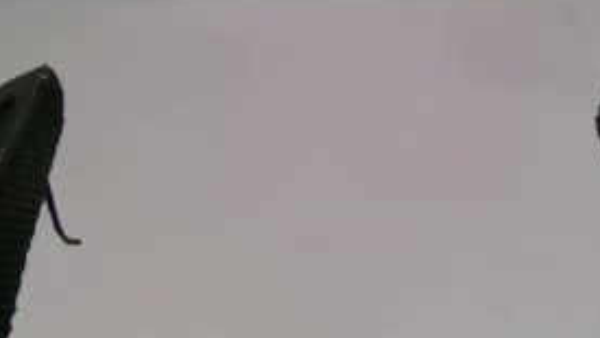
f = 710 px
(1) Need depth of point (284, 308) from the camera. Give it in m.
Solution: Roughly 0.295m from the viewpoint.
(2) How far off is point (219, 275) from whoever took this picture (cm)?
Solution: I'd estimate 30.4cm.
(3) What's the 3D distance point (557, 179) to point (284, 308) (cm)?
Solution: About 15.1cm, straight-line.
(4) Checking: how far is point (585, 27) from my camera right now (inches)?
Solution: Close to 17.5in.
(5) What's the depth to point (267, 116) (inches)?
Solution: 14.9in from the camera.
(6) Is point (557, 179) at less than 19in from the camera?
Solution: yes
